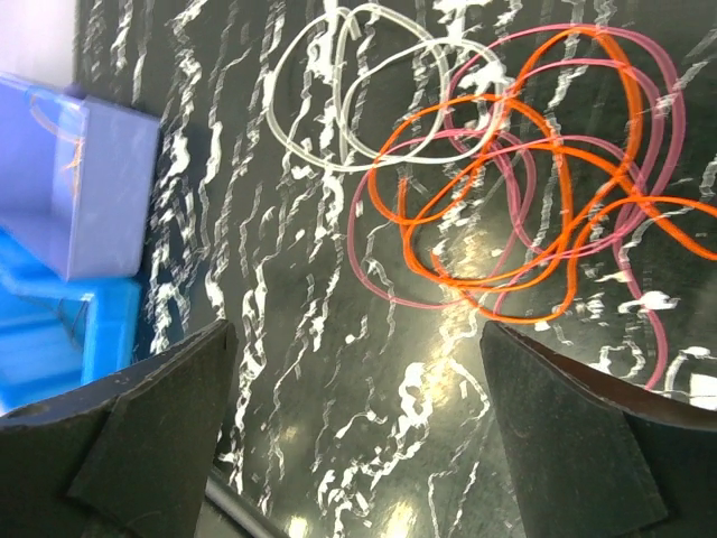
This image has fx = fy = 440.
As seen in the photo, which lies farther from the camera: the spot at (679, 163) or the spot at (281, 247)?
spot at (281, 247)

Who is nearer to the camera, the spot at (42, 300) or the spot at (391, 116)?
spot at (391, 116)

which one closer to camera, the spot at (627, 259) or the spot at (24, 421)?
spot at (24, 421)

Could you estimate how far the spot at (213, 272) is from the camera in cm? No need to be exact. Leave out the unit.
41

